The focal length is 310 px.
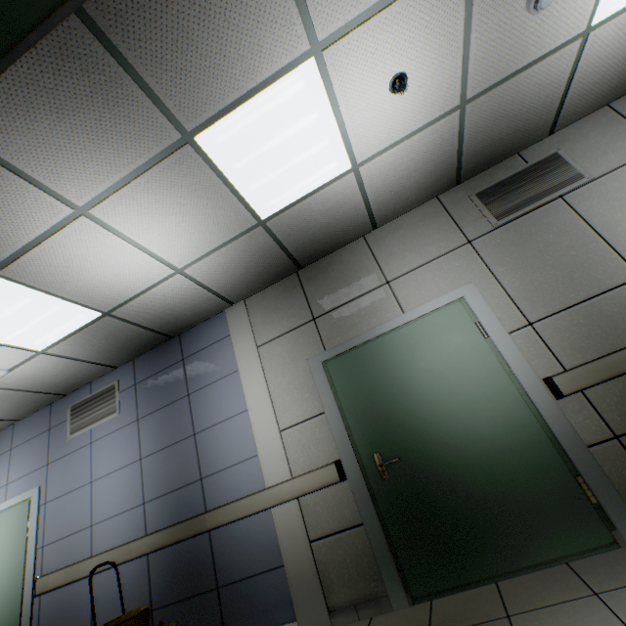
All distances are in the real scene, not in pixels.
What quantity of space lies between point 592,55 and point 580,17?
48 centimetres

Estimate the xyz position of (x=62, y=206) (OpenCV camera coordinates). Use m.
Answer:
(-1.82, -0.77, 2.27)

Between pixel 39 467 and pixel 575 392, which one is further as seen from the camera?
pixel 39 467

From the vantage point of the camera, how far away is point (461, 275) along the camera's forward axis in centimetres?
316

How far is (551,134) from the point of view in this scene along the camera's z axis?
330cm

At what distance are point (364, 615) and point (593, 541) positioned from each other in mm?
1790

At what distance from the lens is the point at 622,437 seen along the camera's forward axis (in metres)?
2.33

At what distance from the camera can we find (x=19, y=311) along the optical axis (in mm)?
2977

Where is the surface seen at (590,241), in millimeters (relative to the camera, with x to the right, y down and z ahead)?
(2519, -653, 2844)

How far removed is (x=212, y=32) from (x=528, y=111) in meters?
2.85

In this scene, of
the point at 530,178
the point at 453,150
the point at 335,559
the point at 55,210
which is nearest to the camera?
the point at 55,210

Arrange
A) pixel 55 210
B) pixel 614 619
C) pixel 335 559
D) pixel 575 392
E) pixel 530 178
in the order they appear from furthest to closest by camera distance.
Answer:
pixel 530 178 > pixel 335 559 > pixel 575 392 > pixel 55 210 > pixel 614 619

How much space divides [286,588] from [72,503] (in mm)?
3037

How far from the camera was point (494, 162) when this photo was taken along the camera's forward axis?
3373mm

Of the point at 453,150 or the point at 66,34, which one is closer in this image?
the point at 66,34

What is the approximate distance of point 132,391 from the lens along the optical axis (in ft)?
13.9

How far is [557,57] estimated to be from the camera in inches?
100

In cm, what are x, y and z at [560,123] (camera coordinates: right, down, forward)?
(253, -193, 320)

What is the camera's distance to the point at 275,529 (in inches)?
118

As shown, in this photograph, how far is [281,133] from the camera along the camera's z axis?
2336 mm

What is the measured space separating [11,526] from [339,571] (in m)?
4.57

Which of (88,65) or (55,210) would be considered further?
(55,210)

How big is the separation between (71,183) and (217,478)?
9.88 feet
